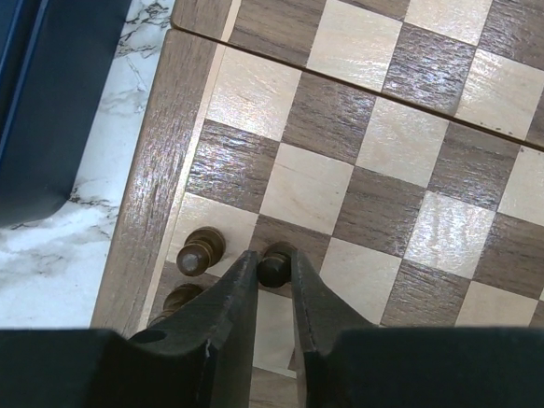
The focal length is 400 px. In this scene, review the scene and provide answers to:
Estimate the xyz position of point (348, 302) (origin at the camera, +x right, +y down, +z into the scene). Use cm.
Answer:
(3.2, 4.0, 16.5)

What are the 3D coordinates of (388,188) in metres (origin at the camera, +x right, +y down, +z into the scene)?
(0.047, -0.006, 0.159)

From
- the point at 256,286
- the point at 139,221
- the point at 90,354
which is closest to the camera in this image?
the point at 90,354

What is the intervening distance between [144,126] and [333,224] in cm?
8.4

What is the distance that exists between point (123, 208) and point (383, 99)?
0.11 metres

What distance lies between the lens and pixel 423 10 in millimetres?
152

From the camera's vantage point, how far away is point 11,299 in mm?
196

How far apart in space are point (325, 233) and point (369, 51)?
2.87 inches

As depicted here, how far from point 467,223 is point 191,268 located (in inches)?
4.30

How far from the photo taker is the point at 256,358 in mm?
169

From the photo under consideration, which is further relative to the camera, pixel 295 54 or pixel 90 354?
pixel 295 54

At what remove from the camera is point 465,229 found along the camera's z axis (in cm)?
16.0

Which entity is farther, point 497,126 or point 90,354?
point 497,126

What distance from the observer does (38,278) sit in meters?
0.20

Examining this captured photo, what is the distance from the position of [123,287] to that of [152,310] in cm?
1.5

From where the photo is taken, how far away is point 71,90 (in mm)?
161

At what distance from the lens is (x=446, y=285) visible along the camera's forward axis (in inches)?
6.39

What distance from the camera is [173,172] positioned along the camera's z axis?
0.532ft

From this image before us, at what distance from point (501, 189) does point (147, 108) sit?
144 millimetres

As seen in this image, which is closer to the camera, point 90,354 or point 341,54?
point 90,354

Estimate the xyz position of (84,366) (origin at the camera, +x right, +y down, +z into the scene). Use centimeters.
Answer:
(-1.6, 1.4, 3.5)

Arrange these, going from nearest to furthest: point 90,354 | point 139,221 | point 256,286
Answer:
point 90,354, point 256,286, point 139,221

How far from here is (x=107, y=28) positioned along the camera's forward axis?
0.17 meters
